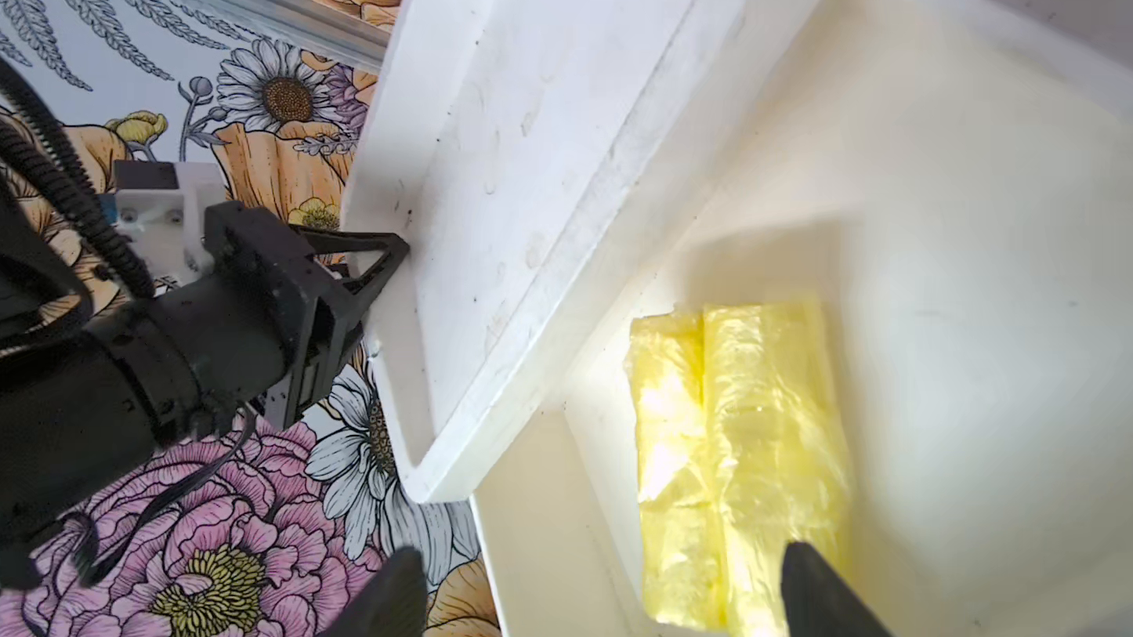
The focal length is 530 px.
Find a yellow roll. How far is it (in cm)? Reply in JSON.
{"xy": [779, 451], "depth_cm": 15.8}
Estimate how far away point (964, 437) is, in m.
0.140
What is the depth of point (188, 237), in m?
0.259
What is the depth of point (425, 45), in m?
0.282
